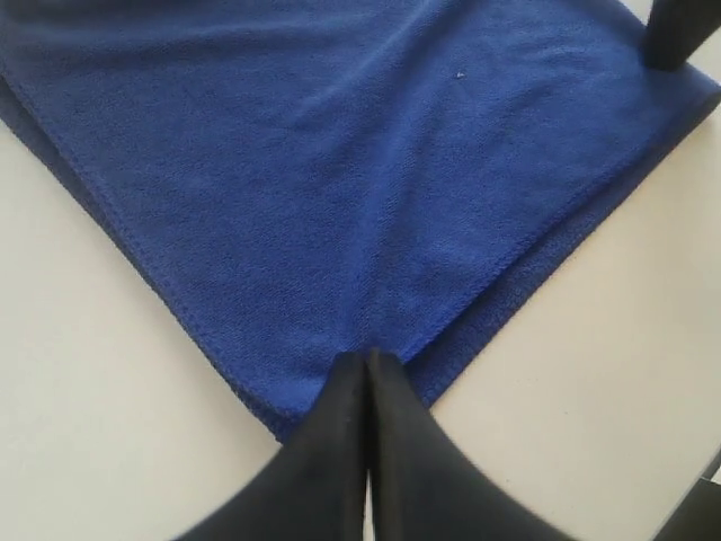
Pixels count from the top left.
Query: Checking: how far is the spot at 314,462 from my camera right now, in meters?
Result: Estimated at 0.08 m.
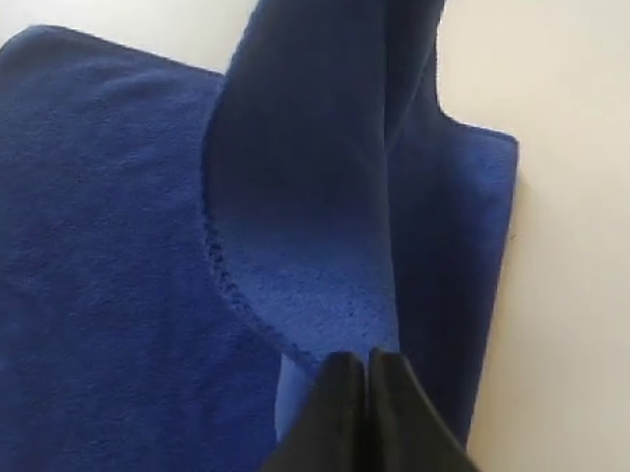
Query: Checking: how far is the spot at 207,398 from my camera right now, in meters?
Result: Estimated at 0.36 m.
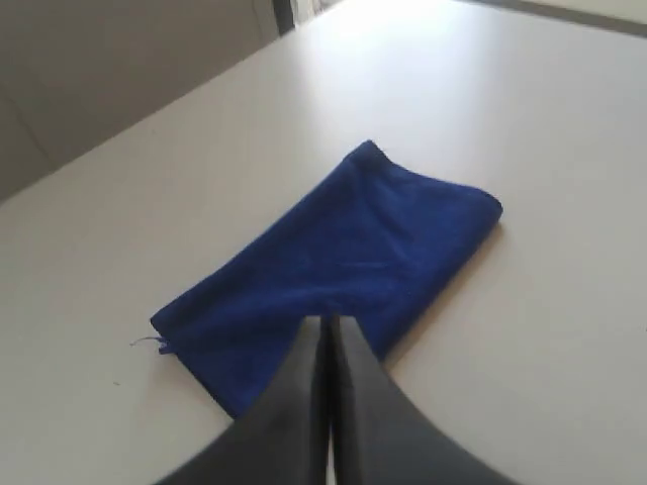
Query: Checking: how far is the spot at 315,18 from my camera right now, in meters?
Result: Estimated at 0.88 m.
